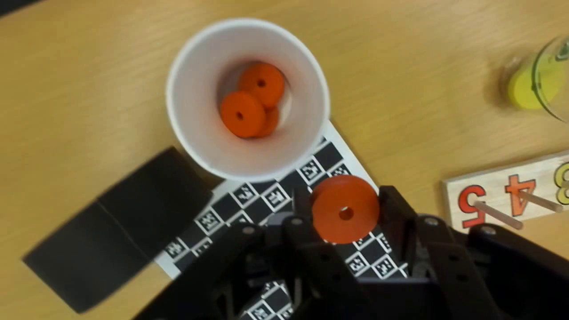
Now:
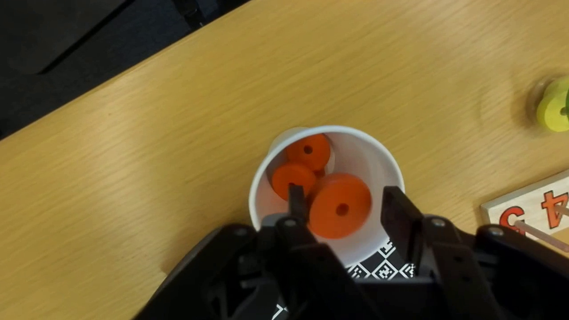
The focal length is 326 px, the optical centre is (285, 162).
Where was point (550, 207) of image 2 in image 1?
[515, 193]
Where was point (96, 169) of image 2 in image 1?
[53, 77]
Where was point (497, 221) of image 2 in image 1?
[456, 199]
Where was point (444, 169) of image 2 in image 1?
[406, 135]
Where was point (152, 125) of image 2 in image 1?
[113, 40]
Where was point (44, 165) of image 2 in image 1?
[4, 65]
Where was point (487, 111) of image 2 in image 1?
[458, 80]
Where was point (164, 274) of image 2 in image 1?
hidden
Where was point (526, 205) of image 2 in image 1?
[488, 186]
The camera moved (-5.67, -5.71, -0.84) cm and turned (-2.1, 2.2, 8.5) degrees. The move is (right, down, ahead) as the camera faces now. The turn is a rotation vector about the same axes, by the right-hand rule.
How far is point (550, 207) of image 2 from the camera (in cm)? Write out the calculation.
Same point in image 1: (515, 193)
Lens distortion: small
Corrected for the turn = (515, 193) rotated by (2.1, -2.2, -8.5) degrees = (498, 148)
Parallax in y = 148 − 207 = -59 px
Pixels from centre = 148 − 162 = -14 px
Depth = (focal length × move down − pixels from centre × move ahead) ÷ parallax = (326 × (-5.71) − (-14) × (-0.84)) ÷ (-59) = (-1861.46 − 11.76) ÷ (-59) = -1873.22 ÷ (-59) = 31.7 cm
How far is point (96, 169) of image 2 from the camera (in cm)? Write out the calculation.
Same point in image 1: (53, 77)
Lens distortion: small
Corrected for the turn = (53, 77) rotated by (2.1, -2.2, -8.5) degrees = (20, 99)
Parallax in x = 20 − 96 = -76 px
Pixels from centre = 20 − 285 = -265 px
Depth = (focal length × move right − pixels from centre × move ahead) ÷ parallax = (326 × (-5.67) − (-265) × (-0.84)) ÷ (-76) = (-1848.42 − 222.6) ÷ (-76) = -2071.02 ÷ (-76) = 27.3 cm
